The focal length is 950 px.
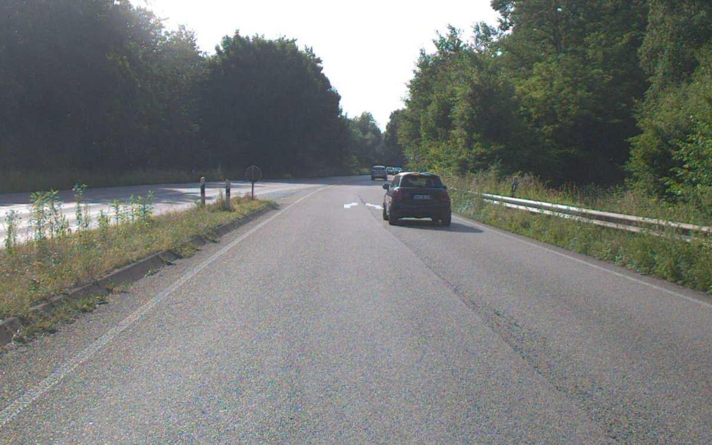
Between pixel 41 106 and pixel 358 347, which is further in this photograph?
pixel 41 106

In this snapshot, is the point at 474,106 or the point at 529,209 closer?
the point at 529,209

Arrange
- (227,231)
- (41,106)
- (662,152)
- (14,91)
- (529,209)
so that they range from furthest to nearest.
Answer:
(41,106)
(14,91)
(662,152)
(529,209)
(227,231)

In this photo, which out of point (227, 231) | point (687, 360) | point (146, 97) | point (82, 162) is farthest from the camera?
point (146, 97)

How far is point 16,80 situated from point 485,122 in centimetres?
2680

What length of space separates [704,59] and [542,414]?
128ft

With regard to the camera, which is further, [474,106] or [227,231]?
[474,106]

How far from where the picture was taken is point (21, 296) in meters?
9.29

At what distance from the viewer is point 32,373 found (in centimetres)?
710

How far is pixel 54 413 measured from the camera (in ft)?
19.5

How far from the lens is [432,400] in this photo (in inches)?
258

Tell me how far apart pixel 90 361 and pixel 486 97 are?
1837 inches

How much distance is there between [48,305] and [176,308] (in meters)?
1.44

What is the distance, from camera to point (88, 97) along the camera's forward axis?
58428 millimetres

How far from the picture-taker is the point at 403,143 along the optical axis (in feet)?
258

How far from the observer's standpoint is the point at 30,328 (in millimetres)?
8551

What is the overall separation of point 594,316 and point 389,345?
123 inches

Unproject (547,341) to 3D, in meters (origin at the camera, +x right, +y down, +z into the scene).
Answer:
(1.78, 1.05, 8.91)

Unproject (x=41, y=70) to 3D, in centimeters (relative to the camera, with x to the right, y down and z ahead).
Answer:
(-1874, -863, 5578)

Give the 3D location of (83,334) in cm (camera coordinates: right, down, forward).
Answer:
(-251, 98, 876)

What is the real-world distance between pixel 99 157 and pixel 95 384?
69.8m

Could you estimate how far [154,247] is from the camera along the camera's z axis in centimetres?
1556

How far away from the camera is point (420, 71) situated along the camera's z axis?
248ft
